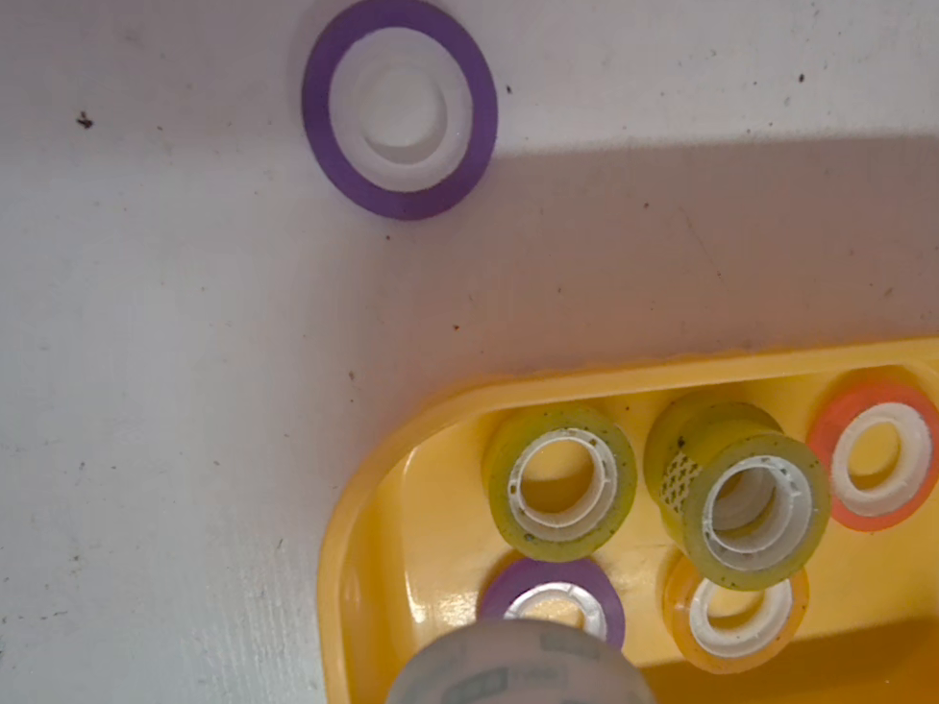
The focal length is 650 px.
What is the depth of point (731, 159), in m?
0.20
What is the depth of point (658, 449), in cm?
21.3
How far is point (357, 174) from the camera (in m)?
0.18
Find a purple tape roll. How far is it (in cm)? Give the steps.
Pixel: (382, 13)
Endpoints: (311, 145), (488, 69)
Span in pixels = √((488 − 311)² + (145 − 69)²) = 193 px
Physical span ≈ 5.3 cm
Distance from the camera = focal length × physical span ÷ span in pixels = 650 × 5.3 ÷ 193 = 17.8 cm
